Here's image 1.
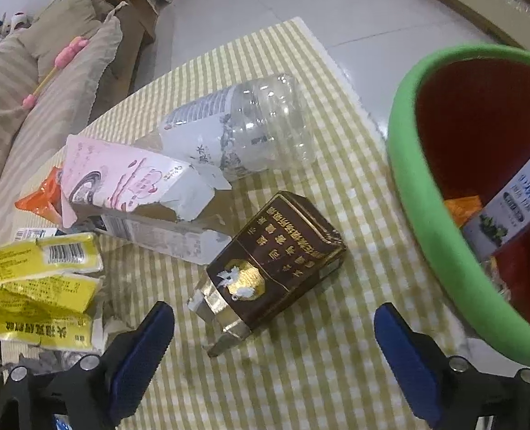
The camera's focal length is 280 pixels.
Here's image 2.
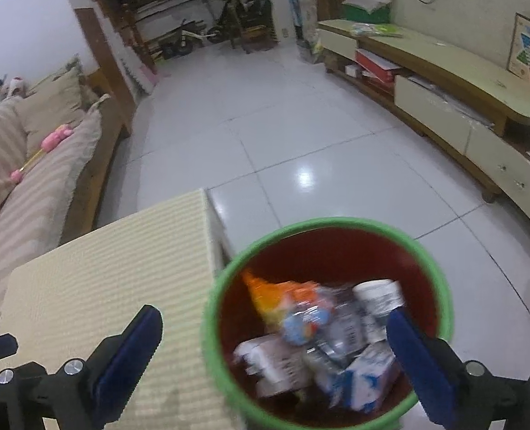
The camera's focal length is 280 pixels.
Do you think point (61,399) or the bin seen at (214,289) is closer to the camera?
point (61,399)
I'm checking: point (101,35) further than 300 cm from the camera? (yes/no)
no
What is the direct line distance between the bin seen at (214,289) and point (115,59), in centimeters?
255.0 cm
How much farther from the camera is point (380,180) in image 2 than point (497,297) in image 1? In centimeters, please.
90.5 cm
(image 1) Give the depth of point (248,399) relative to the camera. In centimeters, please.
13.3 cm
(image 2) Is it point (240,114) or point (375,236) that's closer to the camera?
point (375,236)
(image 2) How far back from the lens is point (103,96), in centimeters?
146.2 cm
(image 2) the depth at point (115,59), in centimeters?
193.2 cm
